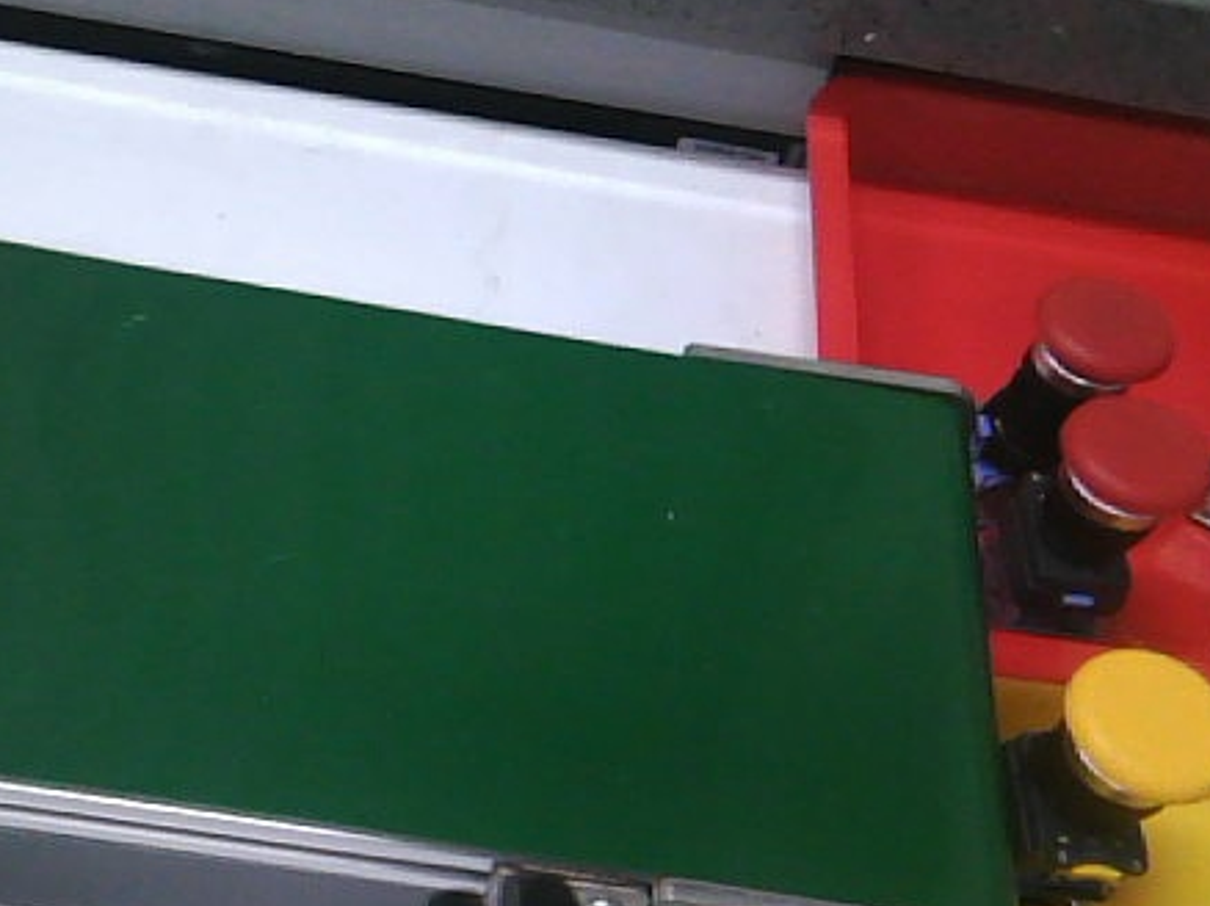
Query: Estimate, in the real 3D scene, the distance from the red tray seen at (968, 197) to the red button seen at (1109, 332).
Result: 159 mm
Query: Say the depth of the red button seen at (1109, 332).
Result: 368 mm
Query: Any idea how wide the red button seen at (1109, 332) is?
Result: 36 mm
